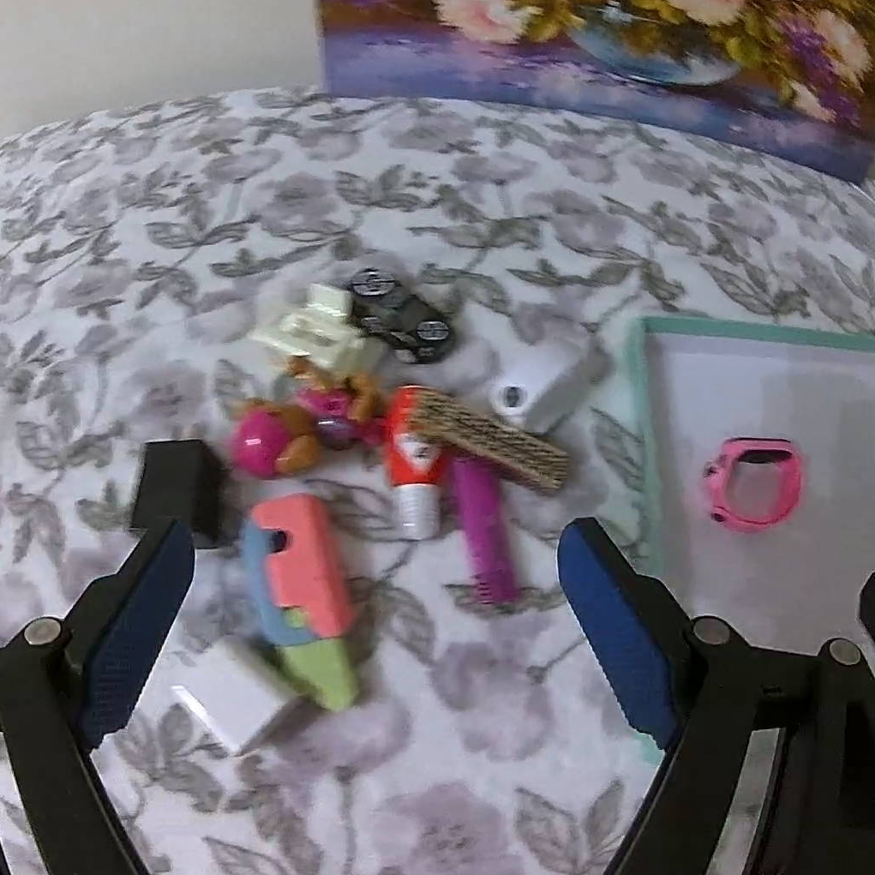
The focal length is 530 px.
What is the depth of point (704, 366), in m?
0.273
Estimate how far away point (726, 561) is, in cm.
21.6
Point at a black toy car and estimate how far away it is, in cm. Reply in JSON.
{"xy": [386, 309], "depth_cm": 29.1}
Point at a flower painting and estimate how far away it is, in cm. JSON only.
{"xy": [600, 4], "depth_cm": 33.6}
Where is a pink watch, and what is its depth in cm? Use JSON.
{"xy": [762, 452], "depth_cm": 22.4}
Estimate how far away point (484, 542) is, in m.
0.234
